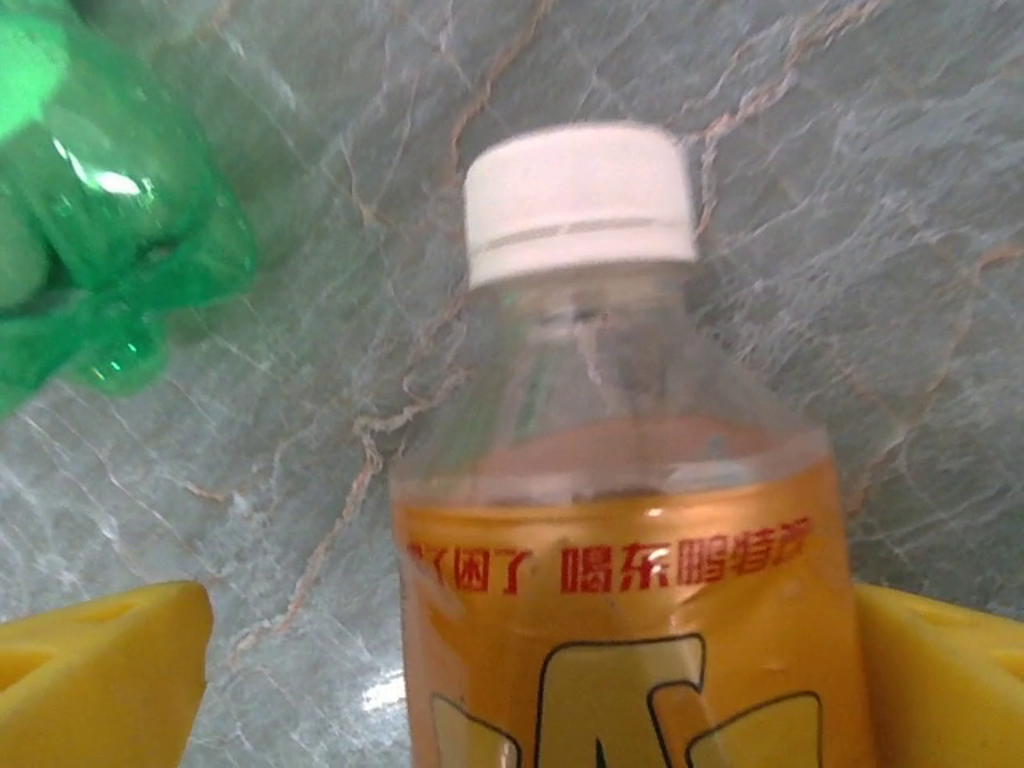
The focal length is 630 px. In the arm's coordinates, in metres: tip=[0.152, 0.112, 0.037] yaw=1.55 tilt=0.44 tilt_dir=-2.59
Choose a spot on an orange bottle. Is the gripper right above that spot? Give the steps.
Orange bottle: at (624, 544)
Where the gripper would land: (520, 614)
Gap right in the picture ~ 0.017 m
Gap up in the picture ~ 0.020 m
Picture right, in the arm's axes = (cos(yaw), sin(yaw)) = (cos(1.55), sin(1.55)) = (0.021, 1.000)
Picture up, in the arm's axes = (-sin(yaw), cos(yaw)) = (-1.000, 0.021)
Move = gap right * picture right + gap up * picture up = 0.017 * (0.021, 1.000) + 0.020 * (-1.000, 0.021) = (-0.020, 0.017) m
Target = tip + move = (0.152, 0.112) + (-0.020, 0.017) = (0.132, 0.129) m
Distance to move = sqrt((-0.020)**2 + 0.017**2) = 0.026 m
Lined up (within 0.02 m)? 0.026 >= 0.02, so no
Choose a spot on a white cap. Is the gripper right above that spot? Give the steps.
White cap: at (580, 200)
Where the gripper would land: (520, 614)
Gap right in the picture ~ 0.009 m
Gap up in the picture ~ 0.060 m
Picture right, in the arm's axes = (cos(yaw), sin(yaw)) = (cos(1.55), sin(1.55)) = (0.021, 1.000)
Picture up, in the arm's axes = (-sin(yaw), cos(yaw)) = (-1.000, 0.021)
Move = gap right * picture right + gap up * picture up = 0.009 * (0.021, 1.000) + 0.060 * (-1.000, 0.021) = (-0.060, 0.010) m
Target = tip + move = (0.152, 0.112) + (-0.060, 0.010) = (0.092, 0.122) m
Distance to move = sqrt((-0.060)**2 + 0.010**2) = 0.061 m
Lined up (within 0.02 m)? 0.061 >= 0.02, so no
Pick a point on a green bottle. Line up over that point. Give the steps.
Green bottle: at (96, 208)
Where the gripper would land: (520, 614)
Gap right in the picture ~ -0.058 m
Gap up in the picture ~ 0.060 m
Picture right, in the arm's axes = (cos(yaw), sin(yaw)) = (cos(1.55), sin(1.55)) = (0.021, 1.000)
Picture up, in the arm's axes = (-sin(yaw), cos(yaw)) = (-1.000, 0.021)
Move = gap right * picture right + gap up * picture up = -0.058 * (0.021, 1.000) + 0.060 * (-1.000, 0.021) = (-0.061, -0.057) m
Target = tip + move = (0.152, 0.112) + (-0.061, -0.057) = (0.091, 0.055) m
Distance to move = sqrt((-0.061)**2 + (-0.057)**2) = 0.083 m
Lined up to begin with (within 0.02 m)? 0.083 >= 0.02, so no
